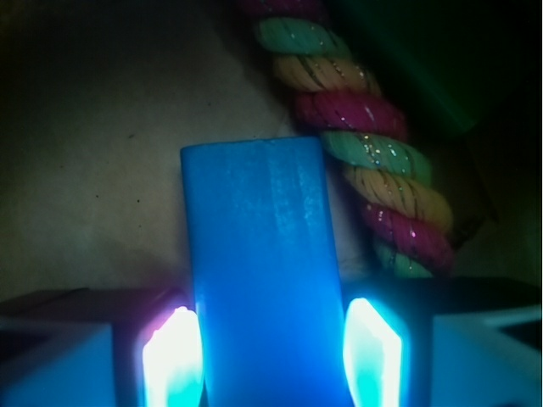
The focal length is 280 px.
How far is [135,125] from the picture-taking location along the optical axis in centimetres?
7.6

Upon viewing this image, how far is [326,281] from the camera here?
0.191ft

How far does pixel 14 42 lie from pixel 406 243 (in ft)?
0.39

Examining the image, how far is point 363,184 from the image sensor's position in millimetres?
67

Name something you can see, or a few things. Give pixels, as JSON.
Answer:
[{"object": "twisted multicoloured rope", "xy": [366, 162]}]

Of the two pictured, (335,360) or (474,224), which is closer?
(335,360)

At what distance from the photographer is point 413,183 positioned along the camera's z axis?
0.06 m

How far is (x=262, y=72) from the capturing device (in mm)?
83

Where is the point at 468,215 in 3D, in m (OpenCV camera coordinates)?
(0.062, 0.002, 0.079)

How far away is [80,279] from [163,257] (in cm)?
2.2

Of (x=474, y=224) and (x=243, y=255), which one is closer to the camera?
(x=243, y=255)

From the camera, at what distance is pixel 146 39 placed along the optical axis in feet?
0.26

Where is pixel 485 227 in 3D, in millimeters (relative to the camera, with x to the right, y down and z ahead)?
(68, 6, 79)

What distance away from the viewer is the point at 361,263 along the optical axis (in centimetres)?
7.6

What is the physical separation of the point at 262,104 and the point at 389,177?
0.04 meters

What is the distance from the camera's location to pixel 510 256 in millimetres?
78

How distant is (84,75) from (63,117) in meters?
0.01
